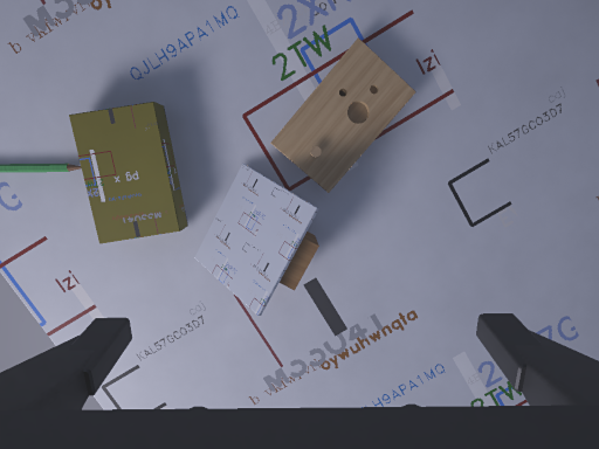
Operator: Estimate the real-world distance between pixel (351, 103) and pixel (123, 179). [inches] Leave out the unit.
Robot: 8
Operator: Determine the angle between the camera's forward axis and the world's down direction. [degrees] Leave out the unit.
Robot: 9
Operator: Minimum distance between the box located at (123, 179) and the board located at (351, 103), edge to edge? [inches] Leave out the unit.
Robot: 4
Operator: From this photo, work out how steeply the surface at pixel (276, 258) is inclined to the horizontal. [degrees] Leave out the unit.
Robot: 41
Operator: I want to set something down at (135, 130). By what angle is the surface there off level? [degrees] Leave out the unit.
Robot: 0
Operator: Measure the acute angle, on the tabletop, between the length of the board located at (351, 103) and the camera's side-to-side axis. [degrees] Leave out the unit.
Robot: 49
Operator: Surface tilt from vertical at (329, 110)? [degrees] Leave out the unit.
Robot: 90
